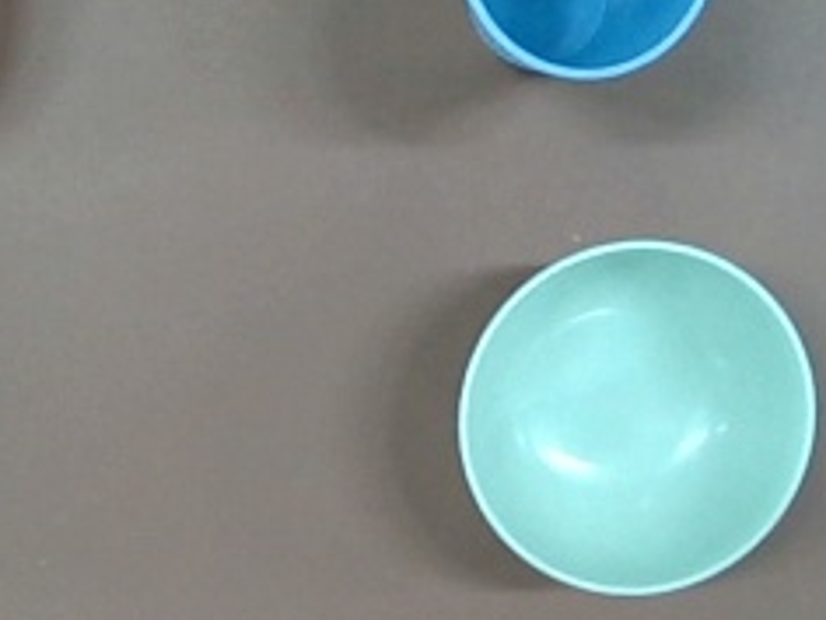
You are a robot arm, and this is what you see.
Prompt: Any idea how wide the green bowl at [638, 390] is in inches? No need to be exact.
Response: Looks like 5in.

